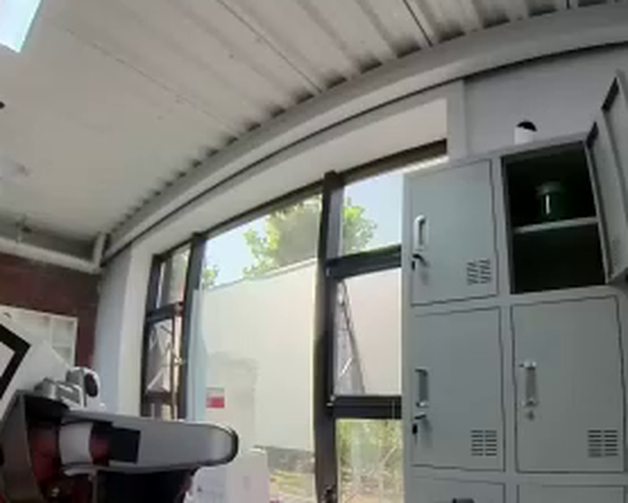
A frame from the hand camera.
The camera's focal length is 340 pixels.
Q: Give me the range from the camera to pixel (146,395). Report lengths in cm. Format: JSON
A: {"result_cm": 357.8}
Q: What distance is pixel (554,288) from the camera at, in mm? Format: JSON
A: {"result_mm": 878}
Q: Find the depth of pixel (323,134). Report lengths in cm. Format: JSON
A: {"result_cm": 219.5}
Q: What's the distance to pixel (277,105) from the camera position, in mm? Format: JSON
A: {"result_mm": 2330}
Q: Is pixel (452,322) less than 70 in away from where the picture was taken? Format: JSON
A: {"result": true}
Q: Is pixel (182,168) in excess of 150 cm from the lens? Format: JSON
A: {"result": true}
